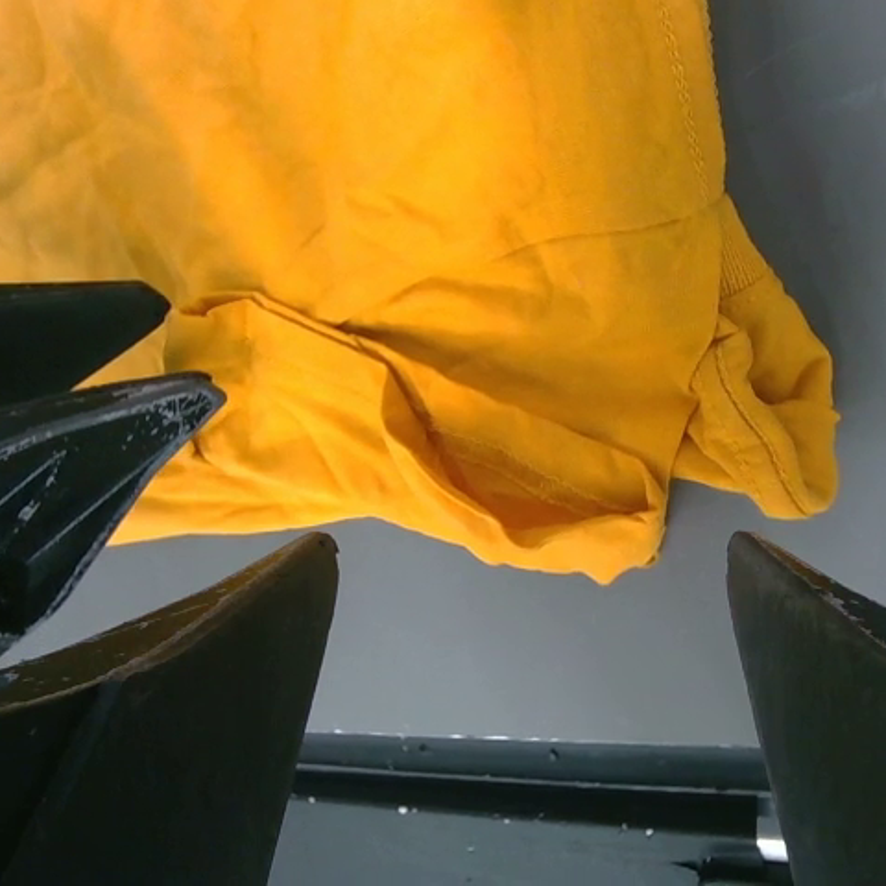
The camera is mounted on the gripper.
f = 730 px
How far from the camera would you say the orange-yellow t-shirt at (460, 268) is? Measure in millimetres. approx. 175mm
gripper to the orange-yellow t-shirt at (460, 268): go left or go right? left
